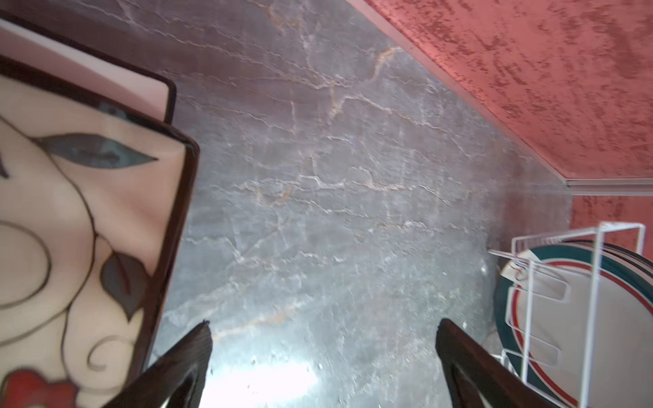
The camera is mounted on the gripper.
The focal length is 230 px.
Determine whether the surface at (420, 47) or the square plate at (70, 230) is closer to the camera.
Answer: The square plate at (70, 230).
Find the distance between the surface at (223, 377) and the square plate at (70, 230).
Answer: 12.5 cm.
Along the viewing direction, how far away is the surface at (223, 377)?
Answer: 15.9 cm.
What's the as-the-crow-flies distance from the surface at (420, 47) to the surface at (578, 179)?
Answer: 65.8 cm.
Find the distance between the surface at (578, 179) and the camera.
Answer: 59.4 cm.
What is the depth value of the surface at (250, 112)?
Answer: 16.0 cm.
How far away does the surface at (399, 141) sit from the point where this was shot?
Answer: 23.9 cm.
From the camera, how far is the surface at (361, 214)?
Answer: 21.7 cm.
